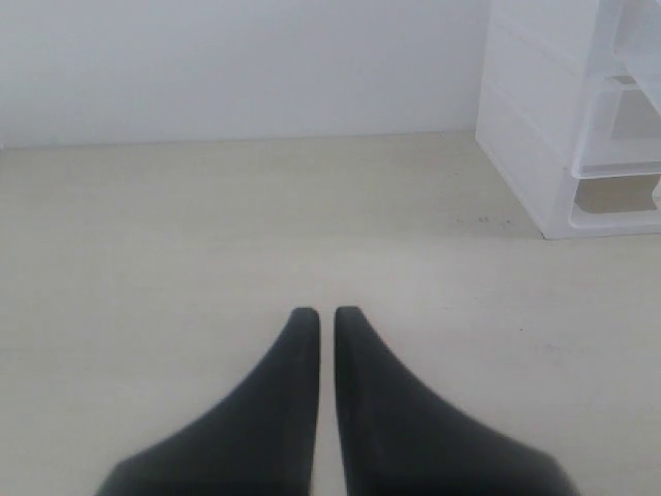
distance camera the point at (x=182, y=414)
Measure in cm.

31.8 centimetres

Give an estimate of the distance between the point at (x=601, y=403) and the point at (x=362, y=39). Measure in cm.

45.3 centimetres

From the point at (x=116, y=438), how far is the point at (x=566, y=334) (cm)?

30.2 centimetres

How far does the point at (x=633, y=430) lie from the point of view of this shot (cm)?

29.5 centimetres

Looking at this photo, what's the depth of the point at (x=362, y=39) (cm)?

60.0 centimetres

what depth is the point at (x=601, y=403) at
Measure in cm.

31.1 centimetres

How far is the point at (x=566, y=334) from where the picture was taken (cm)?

35.9 centimetres

